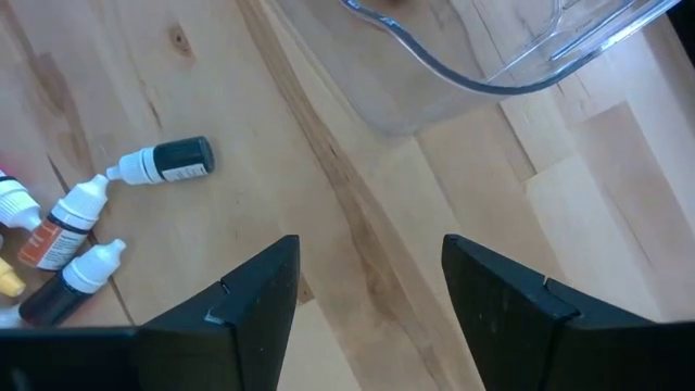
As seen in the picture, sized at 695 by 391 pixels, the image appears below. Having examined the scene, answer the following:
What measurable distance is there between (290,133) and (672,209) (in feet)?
0.777

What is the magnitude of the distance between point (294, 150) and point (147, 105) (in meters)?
0.080

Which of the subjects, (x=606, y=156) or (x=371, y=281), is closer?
(x=371, y=281)

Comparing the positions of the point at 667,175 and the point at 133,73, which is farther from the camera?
the point at 667,175

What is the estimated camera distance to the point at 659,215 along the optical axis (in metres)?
0.214

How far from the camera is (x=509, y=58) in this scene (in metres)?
0.209

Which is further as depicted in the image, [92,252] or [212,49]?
[212,49]

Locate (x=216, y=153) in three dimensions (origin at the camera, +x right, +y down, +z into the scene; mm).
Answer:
(-69, -22, 187)

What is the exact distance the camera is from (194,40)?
0.618 feet

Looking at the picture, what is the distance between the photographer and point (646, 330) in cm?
4.4

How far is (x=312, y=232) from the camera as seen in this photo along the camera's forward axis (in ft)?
0.623

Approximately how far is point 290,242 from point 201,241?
0.103 m

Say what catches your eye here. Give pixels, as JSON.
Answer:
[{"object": "clear tray", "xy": [489, 54]}]

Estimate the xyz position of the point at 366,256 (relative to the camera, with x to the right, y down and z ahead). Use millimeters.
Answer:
(11, 34, 193)

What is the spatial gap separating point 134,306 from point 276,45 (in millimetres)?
156

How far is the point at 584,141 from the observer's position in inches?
8.34

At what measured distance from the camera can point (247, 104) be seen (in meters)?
0.190

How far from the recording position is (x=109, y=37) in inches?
7.23
